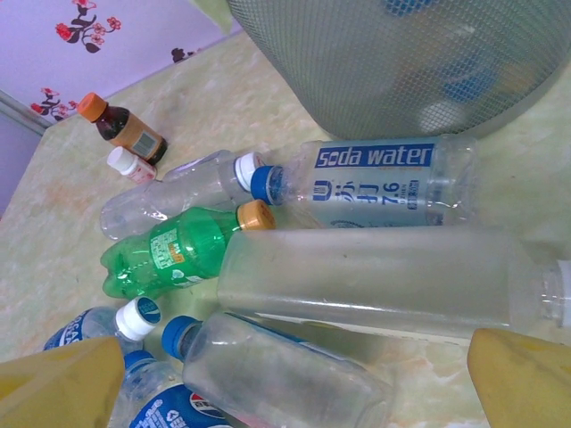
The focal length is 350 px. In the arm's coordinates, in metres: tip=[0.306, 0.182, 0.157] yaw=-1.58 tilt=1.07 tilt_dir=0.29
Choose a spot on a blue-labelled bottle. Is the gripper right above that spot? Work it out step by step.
Blue-labelled bottle: pixel (407, 182)
Where the gripper would land: (414, 391)
Gap right in the image ~ 0.029 m (measured parallel to the ground, though from here the point appears left of the landing spot)
Gap up in the image ~ 0.101 m
Image right, in the arm's axes = (cos(yaw), sin(yaw)) = (cos(-1.58), sin(-1.58)) = (-0.009, -1.000)
Image up, in the arm's axes = (-sin(yaw), cos(yaw)) = (1.000, -0.009)
Move = gap right * image right + gap up * image up = 0.029 * (-0.009, -1.000) + 0.101 * (1.000, -0.009) = (0.101, -0.030) m
New position = tip + move = (0.306, 0.182) + (0.101, -0.030) = (0.407, 0.152) m
Distance to move = sqrt(0.101**2 + (-0.030)**2) = 0.105 m
Lined up (within 0.02 m)? 0.105 >= 0.02, so no
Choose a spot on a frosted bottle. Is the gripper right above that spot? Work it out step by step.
Frosted bottle: pixel (434, 284)
Where the gripper would land: (414, 391)
Gap right in the image ~ 0.030 m
Gap up in the image ~ 0.041 m
Image right, in the arm's axes = (cos(yaw), sin(yaw)) = (cos(-1.58), sin(-1.58)) = (-0.009, -1.000)
Image up, in the arm's axes = (-sin(yaw), cos(yaw)) = (1.000, -0.009)
Move = gap right * image right + gap up * image up = 0.030 * (-0.009, -1.000) + 0.041 * (1.000, -0.009) = (0.041, -0.030) m
New position = tip + move = (0.306, 0.182) + (0.041, -0.030) = (0.347, 0.152) m
Distance to move = sqrt(0.041**2 + (-0.030)**2) = 0.051 m
Lined up (within 0.02 m)? 0.051 >= 0.02, so no
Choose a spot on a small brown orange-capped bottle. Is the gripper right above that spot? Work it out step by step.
Small brown orange-capped bottle: pixel (119, 127)
Where the gripper would land: (414, 391)
Gap right in the image ~ -0.252 m
Gap up in the image ~ 0.278 m
Image right, in the arm's axes = (cos(yaw), sin(yaw)) = (cos(-1.58), sin(-1.58)) = (-0.009, -1.000)
Image up, in the arm's axes = (-sin(yaw), cos(yaw)) = (1.000, -0.009)
Move = gap right * image right + gap up * image up = -0.252 * (-0.009, -1.000) + 0.278 * (1.000, -0.009) = (0.280, 0.249) m
New position = tip + move = (0.306, 0.182) + (0.280, 0.249) = (0.586, 0.431) m
Distance to move = sqrt(0.280**2 + 0.249**2) = 0.375 m
Lined up (within 0.02 m)? 0.375 >= 0.02, so no
